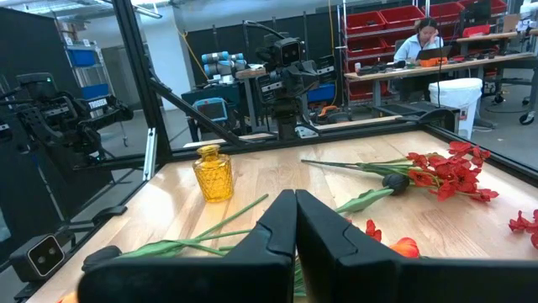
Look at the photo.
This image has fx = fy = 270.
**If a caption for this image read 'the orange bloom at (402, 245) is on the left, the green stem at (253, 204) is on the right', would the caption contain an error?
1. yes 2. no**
1.

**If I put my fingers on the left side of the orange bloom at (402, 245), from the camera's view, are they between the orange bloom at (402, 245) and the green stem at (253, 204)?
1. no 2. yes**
2.

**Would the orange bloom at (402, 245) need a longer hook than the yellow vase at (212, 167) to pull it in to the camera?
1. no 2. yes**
1.

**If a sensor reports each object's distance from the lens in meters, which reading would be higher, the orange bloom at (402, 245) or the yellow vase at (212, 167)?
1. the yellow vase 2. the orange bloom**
1.

